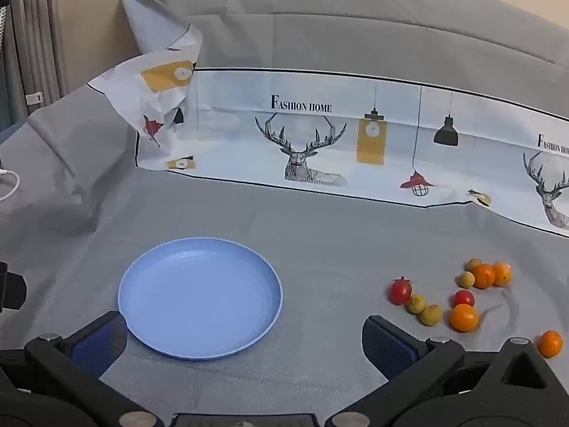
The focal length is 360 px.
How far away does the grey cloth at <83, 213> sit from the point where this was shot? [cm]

49.0cm

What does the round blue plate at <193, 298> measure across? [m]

0.193m

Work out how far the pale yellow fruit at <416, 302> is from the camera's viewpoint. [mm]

414mm

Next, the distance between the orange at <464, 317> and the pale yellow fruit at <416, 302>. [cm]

6.8cm

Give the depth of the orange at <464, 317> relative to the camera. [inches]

15.1in

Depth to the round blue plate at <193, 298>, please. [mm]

430mm

